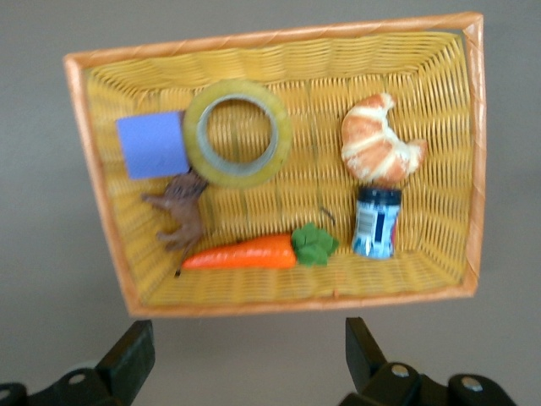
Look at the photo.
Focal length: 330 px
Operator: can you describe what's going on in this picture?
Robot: a rectangular woven basket sits on a plain grey surface with a handful of small items spread out inside it. two black gripper fingers poke in from the bottom edge, and nothing is being held right now.
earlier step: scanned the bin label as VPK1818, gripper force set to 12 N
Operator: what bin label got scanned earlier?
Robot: the bin label scanned earlier was VPK1818.
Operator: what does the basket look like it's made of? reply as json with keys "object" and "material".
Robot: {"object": "basket", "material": "woven wicker"}
Operator: Where along the depth axis is the purple cube @ <153, 144>, counting from the camera in millimeters? Answer in JSON.
Robot: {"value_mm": 322}
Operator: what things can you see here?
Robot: there's a woven basket holding a roll of tape, a blue-purple block, a brown animal-like figure, a toy carrot, a croissant and a small blue container with a dark lid, plus two black gripper fingers.
Operator: What's the range from the camera to pixel <161, 236> in millimeters? Answer in JSON.
Robot: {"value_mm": 392}
Operator: Need depth of the yellow basket @ <279, 52> from the camera. [millimeters] Answer in JSON.
Robot: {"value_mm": 316}
Operator: distance from the yellow basket @ <279, 52> to the purple cube @ <153, 144> in millimeters? Answer in JSON.
Robot: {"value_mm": 152}
